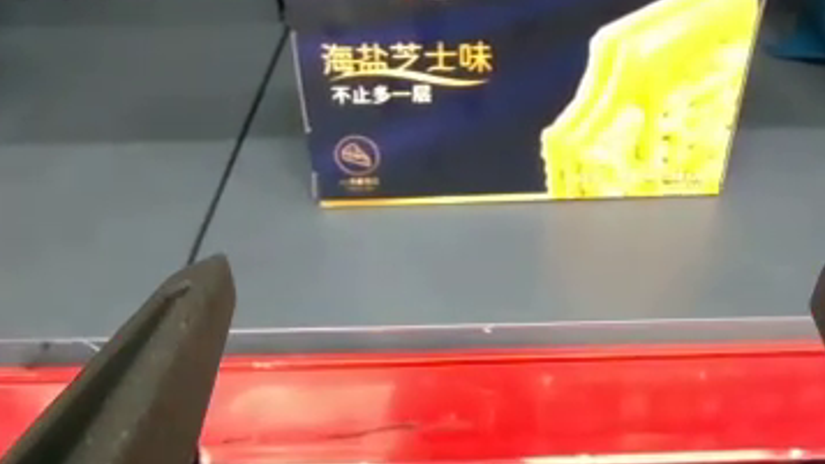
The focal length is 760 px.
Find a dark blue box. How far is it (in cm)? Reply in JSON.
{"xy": [525, 54], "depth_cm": 27.0}
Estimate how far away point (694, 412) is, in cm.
25.3
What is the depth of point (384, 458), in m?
0.25
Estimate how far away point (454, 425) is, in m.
0.25
